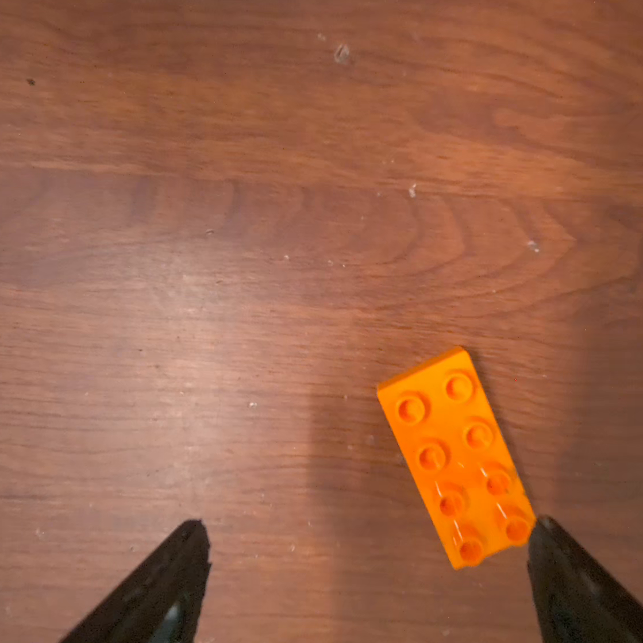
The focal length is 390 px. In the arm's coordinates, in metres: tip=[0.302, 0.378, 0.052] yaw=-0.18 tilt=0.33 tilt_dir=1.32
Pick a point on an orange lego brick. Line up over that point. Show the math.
Orange lego brick: at (436, 407)
Going straight down, the gripper lands at: (369, 456)
Offset right in the image ≈ 0.021 m
Offset up in the image ≈ 0.020 m
Image right, in the arm's axes = (cos(yaw), sin(yaw)) = (cos(-0.18), sin(-0.18)) = (0.984, -0.179)
Image up, in the arm's axes = (-sin(yaw), cos(yaw)) = (0.179, 0.984)
Move = offset right * image right + offset up * image up = 0.021 * (0.984, -0.179) + 0.020 * (0.179, 0.984) = (0.024, 0.016) m
Goal = tip + move = (0.302, 0.378) + (0.024, 0.016) = (0.326, 0.394) m
Length of the move = sqrt(0.024^2 + 0.016^2) = 0.029 m
Lined up before moving (within 0.02 m)? 0.029 >= 0.02, so no
